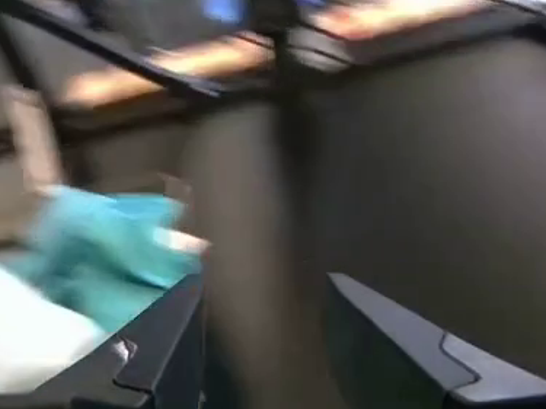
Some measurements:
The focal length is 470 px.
**Question:** For the point at [441, 366] and the point at [404, 192], whose distance to the camera is larger?
**Answer:** point at [404, 192]

**Question:** For the point at [307, 181] and the point at [307, 312], whose distance to the camera is larger?
**Answer:** point at [307, 181]

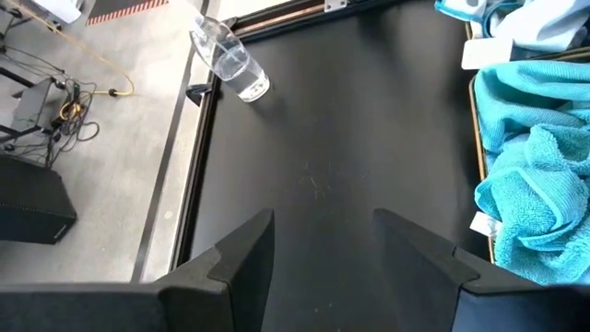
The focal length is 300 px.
**Question:** For the point at [64, 243] and the point at [381, 283], whose distance to the camera is larger?
**Answer:** point at [64, 243]

**Question:** For the point at [183, 103] and the point at [359, 122], whose distance to the camera is larger?
**Answer:** point at [183, 103]

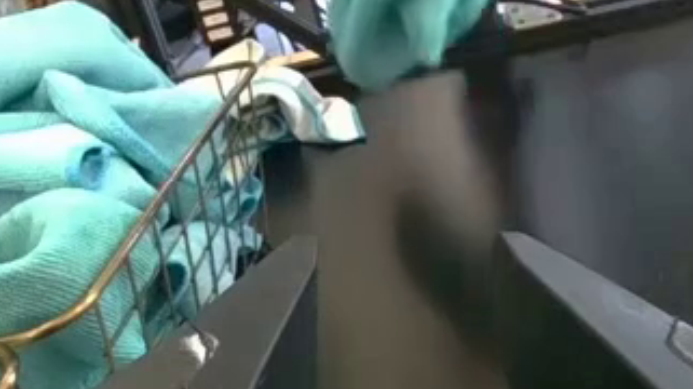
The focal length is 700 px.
**Question:** For the point at [469, 269] and the point at [299, 37], whose distance to the camera is larger?
**Answer:** point at [299, 37]

**Question:** For the point at [383, 113] and the point at [346, 171], whose distance to the camera is larger?
**Answer:** point at [383, 113]

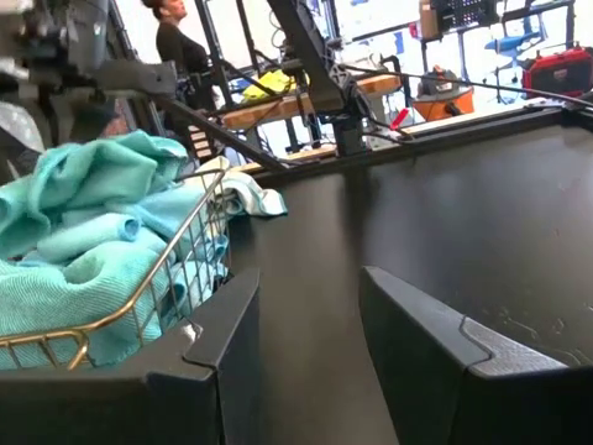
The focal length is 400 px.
**Question:** For the point at [234, 284] and the point at [226, 267], whose distance to the camera is larger?
**Answer:** point at [226, 267]

**Question:** For the point at [454, 385] and the point at [187, 193], whose distance to the camera is larger?
**Answer:** point at [187, 193]

